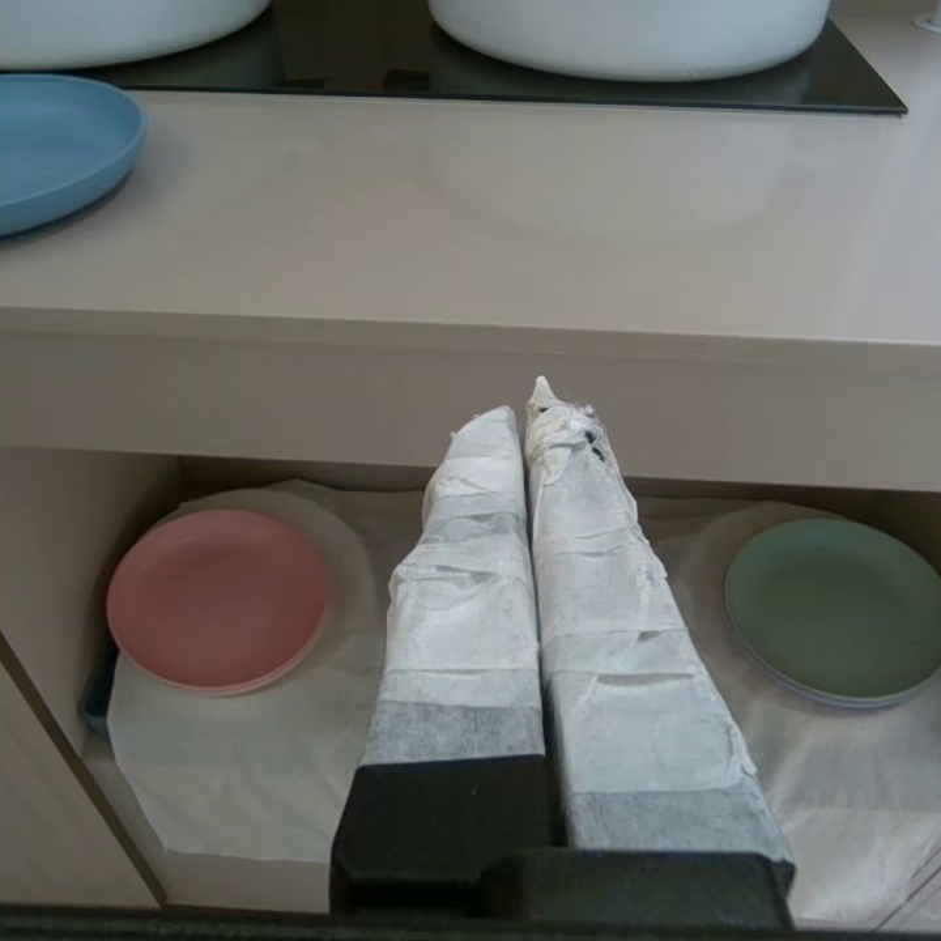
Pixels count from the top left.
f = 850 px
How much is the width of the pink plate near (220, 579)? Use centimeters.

I'd put it at 19.3cm.

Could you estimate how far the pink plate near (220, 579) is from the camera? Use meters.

It's about 0.813m away.

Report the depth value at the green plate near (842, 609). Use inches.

About 30.6in from the camera.

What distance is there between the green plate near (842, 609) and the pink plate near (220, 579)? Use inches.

Just about 23.1in.

